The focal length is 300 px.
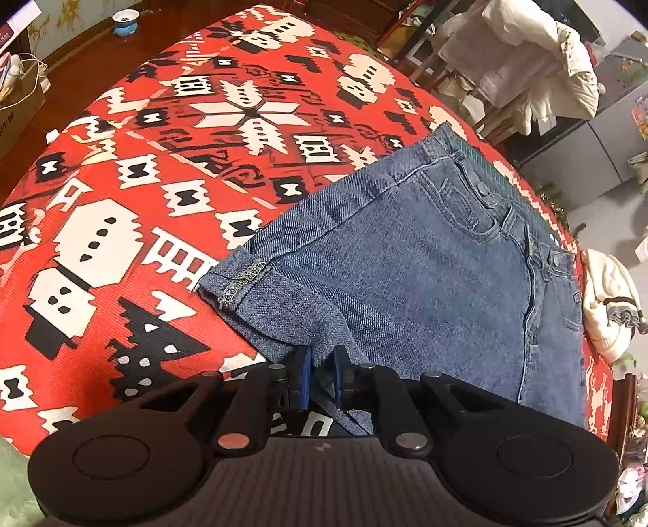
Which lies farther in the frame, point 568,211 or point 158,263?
point 568,211

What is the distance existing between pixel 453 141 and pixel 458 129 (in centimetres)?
8.9

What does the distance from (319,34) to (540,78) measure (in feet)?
2.69

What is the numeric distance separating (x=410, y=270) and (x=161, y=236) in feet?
0.57

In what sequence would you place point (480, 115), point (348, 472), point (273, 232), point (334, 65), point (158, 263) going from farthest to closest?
point (480, 115), point (334, 65), point (273, 232), point (158, 263), point (348, 472)

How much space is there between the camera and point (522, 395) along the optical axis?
23.3cm

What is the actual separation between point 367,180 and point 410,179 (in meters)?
0.04

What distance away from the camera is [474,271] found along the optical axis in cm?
24.7

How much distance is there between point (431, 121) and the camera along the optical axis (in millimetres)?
330

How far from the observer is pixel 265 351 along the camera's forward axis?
0.554ft

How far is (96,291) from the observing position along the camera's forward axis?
0.14 metres

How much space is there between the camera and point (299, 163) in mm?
221

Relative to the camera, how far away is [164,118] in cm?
18.5

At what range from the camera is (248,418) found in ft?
0.23

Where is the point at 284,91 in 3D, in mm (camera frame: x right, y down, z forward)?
(-36, -182, 242)

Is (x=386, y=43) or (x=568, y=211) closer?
(x=386, y=43)

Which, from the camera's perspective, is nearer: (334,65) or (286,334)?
(286,334)

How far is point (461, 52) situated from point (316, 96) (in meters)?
0.85

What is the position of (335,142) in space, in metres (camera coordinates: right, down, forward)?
(0.010, -0.124, 0.244)

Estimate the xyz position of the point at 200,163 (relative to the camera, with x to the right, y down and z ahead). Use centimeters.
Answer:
(-8.6, -8.4, 18.8)

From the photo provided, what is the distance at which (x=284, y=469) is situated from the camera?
52mm

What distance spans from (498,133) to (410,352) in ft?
5.88

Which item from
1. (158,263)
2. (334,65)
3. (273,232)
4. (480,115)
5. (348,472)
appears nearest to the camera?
(348,472)
